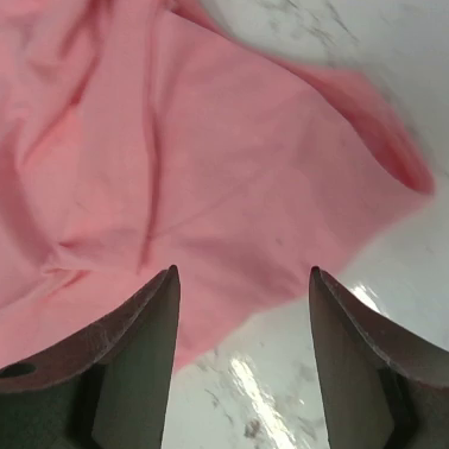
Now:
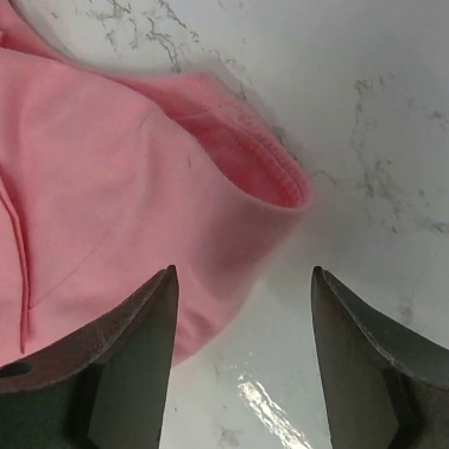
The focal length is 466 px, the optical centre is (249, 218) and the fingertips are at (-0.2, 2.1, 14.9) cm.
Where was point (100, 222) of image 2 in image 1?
[235, 178]
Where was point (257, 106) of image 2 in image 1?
[398, 107]
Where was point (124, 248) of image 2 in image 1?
[253, 203]
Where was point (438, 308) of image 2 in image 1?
out of view
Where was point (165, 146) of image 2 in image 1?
[320, 126]
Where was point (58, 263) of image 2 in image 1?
[185, 205]
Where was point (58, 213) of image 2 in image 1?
[195, 164]
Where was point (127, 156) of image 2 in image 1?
[276, 127]
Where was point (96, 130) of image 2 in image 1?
[250, 101]
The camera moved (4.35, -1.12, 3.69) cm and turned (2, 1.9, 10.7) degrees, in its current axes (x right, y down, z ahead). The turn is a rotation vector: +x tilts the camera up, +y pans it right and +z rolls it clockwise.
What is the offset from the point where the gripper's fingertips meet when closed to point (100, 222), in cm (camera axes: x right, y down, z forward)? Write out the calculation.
Same point in image 1: (235, 178)
Lens distortion: small
Without the rotation = (235, 178) rotated by (-2, -1.9, -10.7) degrees = (214, 199)
Parallax in x = 214 - 100 = 114 px
Pixels from centre = 214 - 249 = -35 px
Depth = (focal length * move right - pixels from centre * move ahead) / parallax = (466 * 4.35 - (-35) * 3.69) / 114 = (2027.1 - (-129.15)) / 114 = 2156.25 / 114 = 18.9 cm
Right of the camera = (x - centre x) * depth / focal length = (100 - 249) * 18.9 / 466 = -6.0 cm
Down from the camera = (y - centre y) * depth / focal length = (222 - 218) * 18.9 / 466 = 0.2 cm
From the fingertips = (right, down, depth) - fingertips = (-6.0, 0.2, 18.9) - (-0.2, 2.1, 14.9) = (-5.8, -1.9, 4.0) cm
Between the fingers? no
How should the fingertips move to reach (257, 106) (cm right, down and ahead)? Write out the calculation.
Same point in image 1: (398, 107)
Lens distortion: small
Without the rotation = (398, 107) rotated by (-2, -1.9, -10.7) degrees = (359, 101)
Parallax in x = 359 - 257 = 102 px
Pixels from centre = 359 - 249 = 110 px
Depth = (focal length * move right - pixels from centre * move ahead) / parallax = (466 * 4.35 - 110 * 3.69) / 102 = (2027.1 - 405.9) / 102 = 1621.2 / 102 = 15.9 cm
Right of the camera = (x - centre x) * depth / focal length = (257 - 249) * 15.9 / 466 = 0.3 cm
Down from the camera = (y - centre y) * depth / focal length = (106 - 218) * 15.9 / 466 = -3.8 cm
From the fingertips = (right, down, depth) - fingertips = (0.3, -3.8, 15.9) - (-0.2, 2.1, 14.9) = (0.5, -5.9, 1.0) cm
Between the fingers? no
